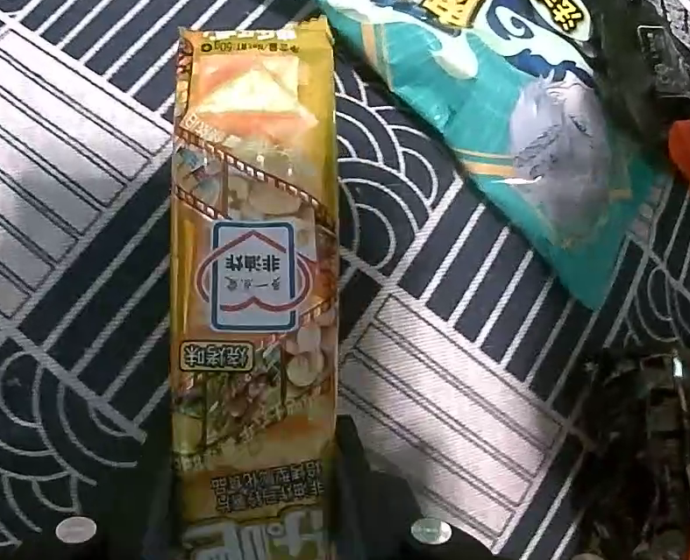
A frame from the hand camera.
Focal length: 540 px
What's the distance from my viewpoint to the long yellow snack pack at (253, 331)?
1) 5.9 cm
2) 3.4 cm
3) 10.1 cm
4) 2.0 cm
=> 3) 10.1 cm
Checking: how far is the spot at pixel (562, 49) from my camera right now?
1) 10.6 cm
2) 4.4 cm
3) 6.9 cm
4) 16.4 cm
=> 4) 16.4 cm
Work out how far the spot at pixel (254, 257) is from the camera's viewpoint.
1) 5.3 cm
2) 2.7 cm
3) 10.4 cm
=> 3) 10.4 cm
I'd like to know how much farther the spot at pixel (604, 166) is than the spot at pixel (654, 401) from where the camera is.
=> 2.2 cm.
